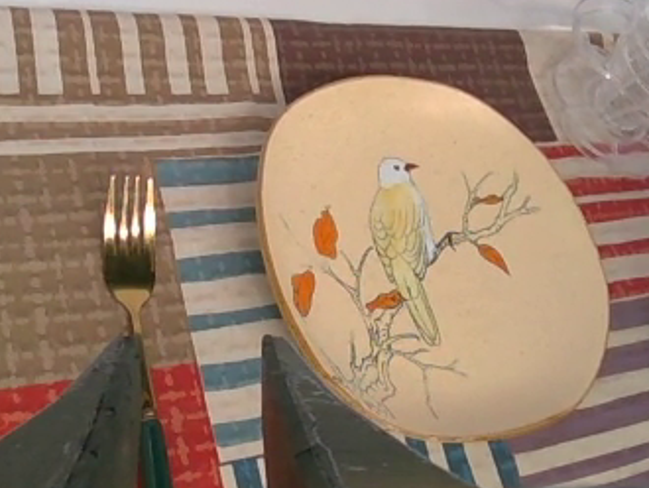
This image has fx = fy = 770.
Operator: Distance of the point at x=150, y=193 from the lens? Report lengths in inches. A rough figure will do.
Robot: Estimated at 14in.
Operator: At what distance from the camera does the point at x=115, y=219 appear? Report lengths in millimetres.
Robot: I'd estimate 343mm.
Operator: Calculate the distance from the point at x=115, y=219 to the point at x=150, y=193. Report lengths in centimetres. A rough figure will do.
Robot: ~2cm
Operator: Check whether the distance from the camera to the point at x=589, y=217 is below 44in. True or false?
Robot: true
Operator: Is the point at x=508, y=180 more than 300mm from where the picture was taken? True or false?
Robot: true
